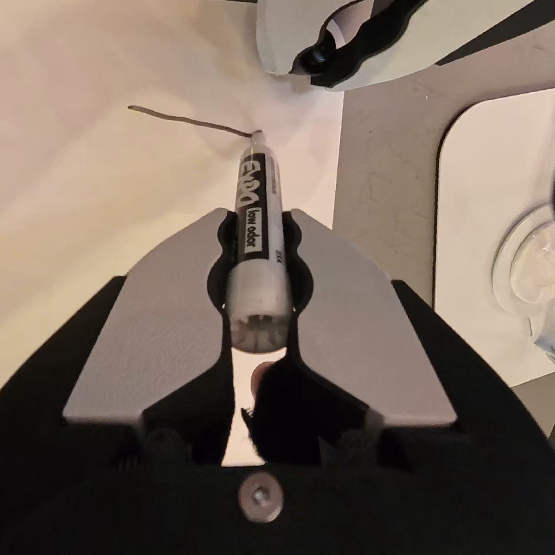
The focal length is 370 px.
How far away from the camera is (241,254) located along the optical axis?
0.344 ft

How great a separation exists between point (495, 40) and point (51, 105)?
17.3 cm

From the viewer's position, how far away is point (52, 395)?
2.63 inches

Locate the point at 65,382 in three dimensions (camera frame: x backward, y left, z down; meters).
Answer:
(-0.069, 0.039, 0.019)

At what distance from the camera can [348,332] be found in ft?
0.270

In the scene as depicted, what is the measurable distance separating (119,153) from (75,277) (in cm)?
6.6

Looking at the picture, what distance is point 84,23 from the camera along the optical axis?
0.456ft

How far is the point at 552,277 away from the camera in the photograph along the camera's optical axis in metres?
0.271

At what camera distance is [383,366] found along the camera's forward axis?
7.6cm

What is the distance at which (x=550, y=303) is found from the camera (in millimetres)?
287

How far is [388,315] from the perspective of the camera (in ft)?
0.286

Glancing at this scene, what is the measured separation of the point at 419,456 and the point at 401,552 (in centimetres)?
1.6

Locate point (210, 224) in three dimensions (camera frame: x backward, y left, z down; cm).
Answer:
(-11.4, 2.1, -1.8)

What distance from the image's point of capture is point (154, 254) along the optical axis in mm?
101

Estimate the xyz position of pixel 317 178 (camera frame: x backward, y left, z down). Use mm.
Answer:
(-199, -22, -56)
